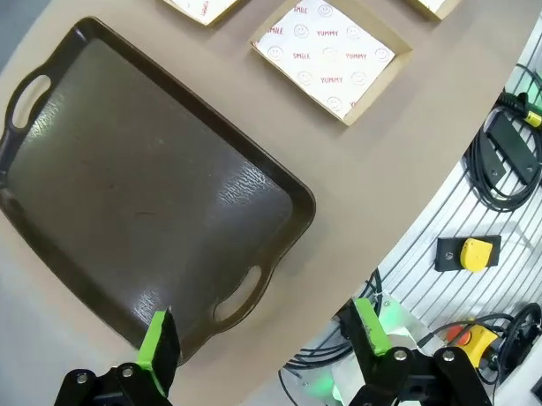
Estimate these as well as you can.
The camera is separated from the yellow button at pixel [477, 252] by 48cm.
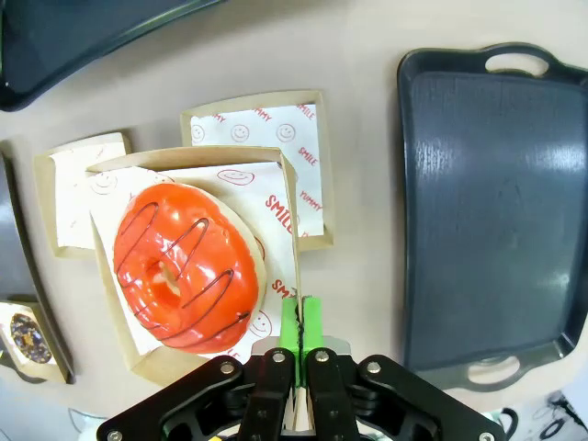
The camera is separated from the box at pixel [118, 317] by 18cm.
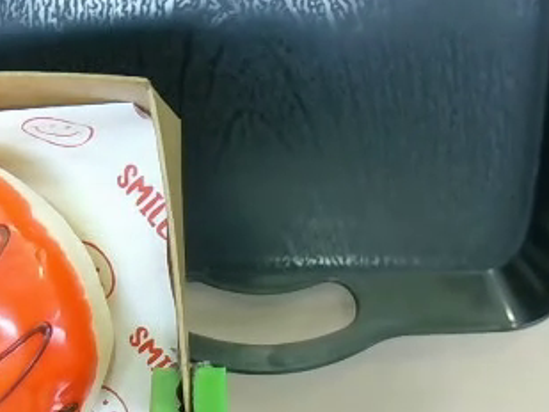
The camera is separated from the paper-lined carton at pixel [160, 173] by 14cm.
